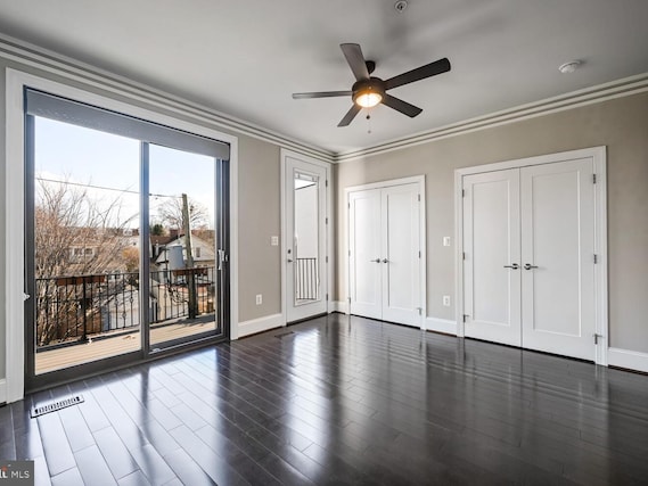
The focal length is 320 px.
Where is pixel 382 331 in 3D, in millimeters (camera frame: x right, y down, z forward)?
(793, 1217, 4355)

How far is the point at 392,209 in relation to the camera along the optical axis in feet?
15.8

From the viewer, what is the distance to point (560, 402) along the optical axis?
2.43 metres

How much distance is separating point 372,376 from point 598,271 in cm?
251

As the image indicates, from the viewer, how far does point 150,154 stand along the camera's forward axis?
3.29 meters

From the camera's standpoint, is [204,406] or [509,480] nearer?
[509,480]

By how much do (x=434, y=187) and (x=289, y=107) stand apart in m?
2.20

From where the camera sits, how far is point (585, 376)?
9.61ft

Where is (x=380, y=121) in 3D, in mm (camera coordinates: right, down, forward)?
(719, -1545, 4029)

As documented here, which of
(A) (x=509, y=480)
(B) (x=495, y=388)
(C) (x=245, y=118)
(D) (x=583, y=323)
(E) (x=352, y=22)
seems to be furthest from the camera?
(C) (x=245, y=118)

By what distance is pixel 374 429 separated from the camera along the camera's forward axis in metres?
2.05

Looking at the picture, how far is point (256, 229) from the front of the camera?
428 cm

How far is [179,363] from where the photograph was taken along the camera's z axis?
10.5 feet

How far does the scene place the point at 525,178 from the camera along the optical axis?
11.9ft

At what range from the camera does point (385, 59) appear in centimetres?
270

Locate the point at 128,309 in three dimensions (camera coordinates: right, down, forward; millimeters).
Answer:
(-2207, 743, 3539)

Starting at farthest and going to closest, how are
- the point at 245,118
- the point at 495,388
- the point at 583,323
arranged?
the point at 245,118 → the point at 583,323 → the point at 495,388

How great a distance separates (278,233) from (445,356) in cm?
265

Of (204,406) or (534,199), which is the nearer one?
(204,406)

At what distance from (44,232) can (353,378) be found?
3.03 meters

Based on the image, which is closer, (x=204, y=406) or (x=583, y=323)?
(x=204, y=406)

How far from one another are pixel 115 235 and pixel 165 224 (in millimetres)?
478

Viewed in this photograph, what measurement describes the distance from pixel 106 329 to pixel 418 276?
397cm
